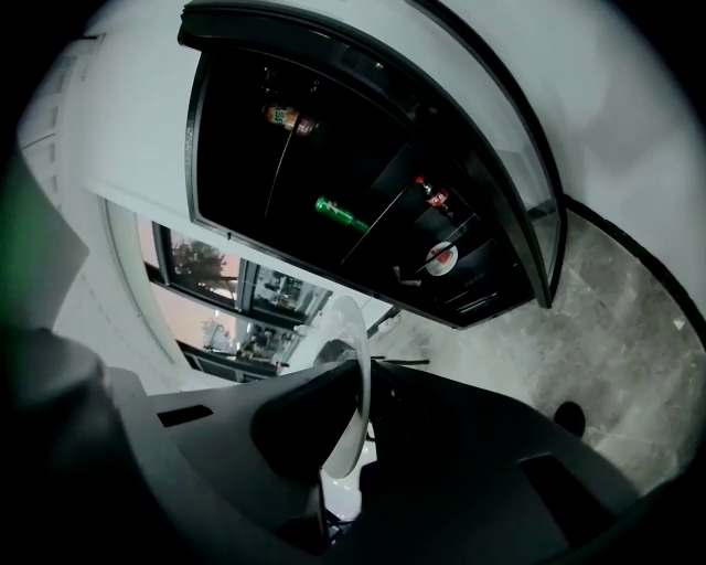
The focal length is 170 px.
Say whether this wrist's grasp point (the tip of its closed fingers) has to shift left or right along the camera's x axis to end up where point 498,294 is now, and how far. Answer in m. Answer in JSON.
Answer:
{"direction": "right", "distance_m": 0.512}

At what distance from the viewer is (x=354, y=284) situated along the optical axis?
0.42 metres

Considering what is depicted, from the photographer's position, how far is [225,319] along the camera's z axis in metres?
1.48

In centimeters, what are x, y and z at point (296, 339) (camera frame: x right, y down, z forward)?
(-77.3, 67.8, 183.1)

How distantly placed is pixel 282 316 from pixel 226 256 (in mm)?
797

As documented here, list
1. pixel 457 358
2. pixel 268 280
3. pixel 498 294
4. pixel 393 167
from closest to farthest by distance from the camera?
pixel 393 167
pixel 498 294
pixel 457 358
pixel 268 280

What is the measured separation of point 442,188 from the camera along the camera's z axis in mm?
339

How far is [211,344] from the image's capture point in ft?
6.00

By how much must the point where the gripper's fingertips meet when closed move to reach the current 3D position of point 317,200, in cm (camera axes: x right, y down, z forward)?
(-11.9, -28.2, 32.7)

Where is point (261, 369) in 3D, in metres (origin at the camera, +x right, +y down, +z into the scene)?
(-1.711, 1.497, 2.418)

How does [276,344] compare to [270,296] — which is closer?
[270,296]

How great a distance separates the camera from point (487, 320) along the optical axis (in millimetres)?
600

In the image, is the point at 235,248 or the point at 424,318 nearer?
the point at 235,248

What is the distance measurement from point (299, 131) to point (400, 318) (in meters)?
1.07

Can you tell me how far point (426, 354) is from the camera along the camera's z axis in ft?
2.70

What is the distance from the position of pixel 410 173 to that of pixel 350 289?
65.0cm

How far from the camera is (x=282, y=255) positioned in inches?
13.59

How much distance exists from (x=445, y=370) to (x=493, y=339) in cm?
27.1

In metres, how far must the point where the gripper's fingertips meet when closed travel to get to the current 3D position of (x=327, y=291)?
1.28

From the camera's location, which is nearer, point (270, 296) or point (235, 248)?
point (235, 248)

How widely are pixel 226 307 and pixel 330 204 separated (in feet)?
5.02

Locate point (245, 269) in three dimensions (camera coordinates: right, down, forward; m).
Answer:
(-0.854, -0.087, 1.077)

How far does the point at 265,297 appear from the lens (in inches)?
55.60

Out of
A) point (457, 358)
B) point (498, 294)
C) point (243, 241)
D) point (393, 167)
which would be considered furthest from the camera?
point (457, 358)

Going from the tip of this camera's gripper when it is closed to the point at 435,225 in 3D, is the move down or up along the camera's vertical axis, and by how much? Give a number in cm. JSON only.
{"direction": "up", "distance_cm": 26.2}

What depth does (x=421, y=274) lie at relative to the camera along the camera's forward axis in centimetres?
62.0

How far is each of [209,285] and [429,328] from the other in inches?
70.67
